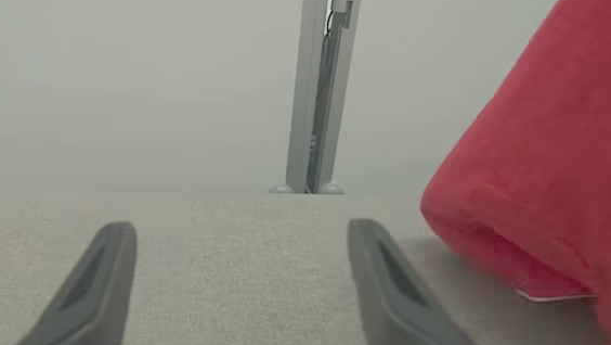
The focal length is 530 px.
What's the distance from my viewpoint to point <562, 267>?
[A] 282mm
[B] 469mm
A
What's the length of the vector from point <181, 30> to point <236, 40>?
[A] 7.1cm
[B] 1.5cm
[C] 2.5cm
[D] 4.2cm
A
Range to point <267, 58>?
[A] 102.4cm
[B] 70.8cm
B
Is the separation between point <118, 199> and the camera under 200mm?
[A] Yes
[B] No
B
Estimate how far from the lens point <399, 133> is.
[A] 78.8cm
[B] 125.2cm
A
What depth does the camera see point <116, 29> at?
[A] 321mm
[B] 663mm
B
